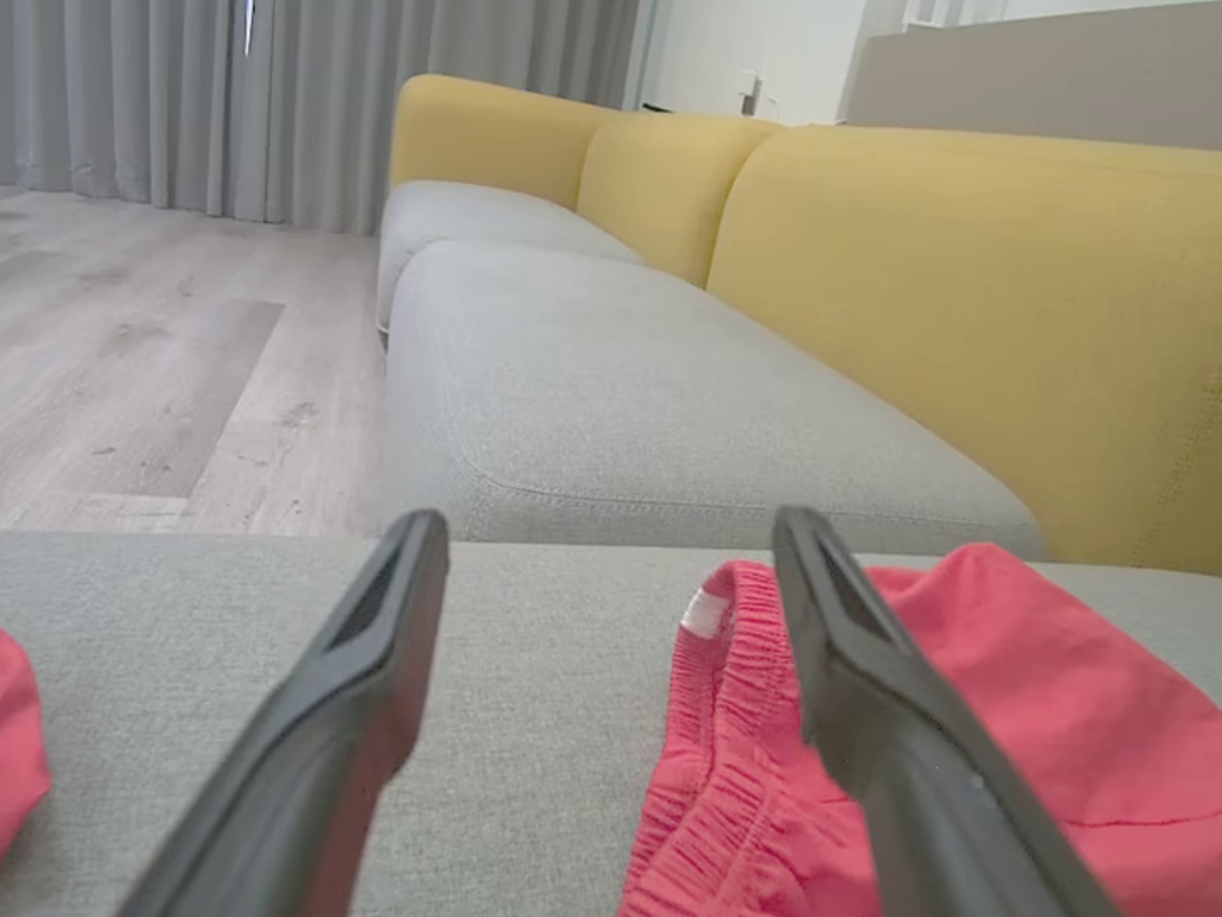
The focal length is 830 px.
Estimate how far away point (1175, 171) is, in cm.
75.3
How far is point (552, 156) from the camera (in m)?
2.67
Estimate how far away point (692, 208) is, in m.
1.75
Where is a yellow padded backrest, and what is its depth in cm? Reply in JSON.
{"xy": [1163, 325], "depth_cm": 71.5}
